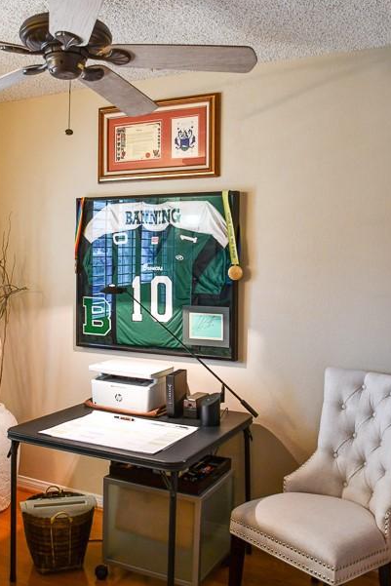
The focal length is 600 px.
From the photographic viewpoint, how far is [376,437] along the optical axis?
8.51 feet

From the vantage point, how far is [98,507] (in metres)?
3.54

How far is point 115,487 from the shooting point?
9.32ft

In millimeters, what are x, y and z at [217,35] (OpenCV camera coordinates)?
(99, -1137, 2643)

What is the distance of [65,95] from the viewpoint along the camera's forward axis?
11.8 ft

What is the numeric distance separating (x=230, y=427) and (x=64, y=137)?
79.0 inches

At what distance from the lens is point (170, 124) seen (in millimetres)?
3249

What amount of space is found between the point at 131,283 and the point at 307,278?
39.2 inches

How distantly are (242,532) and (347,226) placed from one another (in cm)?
145

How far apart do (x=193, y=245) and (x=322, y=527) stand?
1.53m

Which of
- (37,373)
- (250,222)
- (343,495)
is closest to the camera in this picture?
(343,495)

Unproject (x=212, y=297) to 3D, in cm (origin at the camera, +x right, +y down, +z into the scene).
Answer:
(9, 2, 315)

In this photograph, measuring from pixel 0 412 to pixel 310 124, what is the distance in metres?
2.35

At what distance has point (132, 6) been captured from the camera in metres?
2.34

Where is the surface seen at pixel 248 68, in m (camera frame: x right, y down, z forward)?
(0.18, -0.76, 2.02)

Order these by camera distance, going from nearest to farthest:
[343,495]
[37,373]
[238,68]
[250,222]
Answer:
[238,68] < [343,495] < [250,222] < [37,373]

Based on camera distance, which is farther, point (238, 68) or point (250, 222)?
point (250, 222)

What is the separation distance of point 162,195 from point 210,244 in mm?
399

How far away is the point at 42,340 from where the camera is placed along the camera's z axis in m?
3.71

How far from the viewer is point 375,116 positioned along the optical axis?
281 cm

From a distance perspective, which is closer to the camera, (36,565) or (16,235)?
(36,565)

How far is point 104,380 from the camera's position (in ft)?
10.1

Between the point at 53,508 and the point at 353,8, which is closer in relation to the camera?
the point at 353,8
